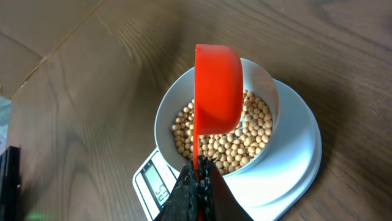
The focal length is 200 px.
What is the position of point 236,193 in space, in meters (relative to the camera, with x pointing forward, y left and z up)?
(0.183, -0.039, -0.077)

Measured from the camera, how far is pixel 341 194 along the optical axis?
0.574 feet

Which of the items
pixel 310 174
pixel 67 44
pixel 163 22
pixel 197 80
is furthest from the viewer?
pixel 67 44

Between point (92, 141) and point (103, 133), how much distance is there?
0.029m

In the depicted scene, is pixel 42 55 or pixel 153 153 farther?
pixel 42 55

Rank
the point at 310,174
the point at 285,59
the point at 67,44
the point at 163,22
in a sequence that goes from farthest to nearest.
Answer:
1. the point at 67,44
2. the point at 163,22
3. the point at 285,59
4. the point at 310,174

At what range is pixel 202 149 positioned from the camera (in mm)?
202

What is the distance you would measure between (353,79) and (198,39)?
0.249m

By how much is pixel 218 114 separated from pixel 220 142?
0.280 feet

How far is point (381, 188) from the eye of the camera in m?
0.165

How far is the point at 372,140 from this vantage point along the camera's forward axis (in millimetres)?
182

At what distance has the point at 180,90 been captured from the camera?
0.218m

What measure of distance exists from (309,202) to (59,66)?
766mm

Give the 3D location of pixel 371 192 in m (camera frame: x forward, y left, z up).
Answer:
(0.166, -0.150, -0.070)

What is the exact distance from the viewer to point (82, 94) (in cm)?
49.0

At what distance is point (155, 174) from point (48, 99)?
517 millimetres

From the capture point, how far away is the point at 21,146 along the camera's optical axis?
52.6 centimetres

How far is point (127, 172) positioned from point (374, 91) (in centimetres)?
32.6

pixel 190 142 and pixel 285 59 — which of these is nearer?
pixel 190 142

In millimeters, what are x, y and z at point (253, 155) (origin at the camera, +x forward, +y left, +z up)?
(181, -54, -42)

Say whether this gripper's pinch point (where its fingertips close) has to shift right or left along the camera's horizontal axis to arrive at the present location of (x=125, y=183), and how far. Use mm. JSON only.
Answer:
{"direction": "left", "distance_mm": 104}

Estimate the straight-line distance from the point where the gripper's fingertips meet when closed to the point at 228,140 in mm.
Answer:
105

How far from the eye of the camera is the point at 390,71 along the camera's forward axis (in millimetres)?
200

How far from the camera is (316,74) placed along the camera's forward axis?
0.234 metres

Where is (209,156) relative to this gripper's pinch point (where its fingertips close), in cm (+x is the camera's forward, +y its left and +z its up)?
(10.2, -1.6, -1.1)

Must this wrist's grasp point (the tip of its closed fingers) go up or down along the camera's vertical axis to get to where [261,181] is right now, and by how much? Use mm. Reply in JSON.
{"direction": "down", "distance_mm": 29}

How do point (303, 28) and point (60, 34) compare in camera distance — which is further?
point (60, 34)
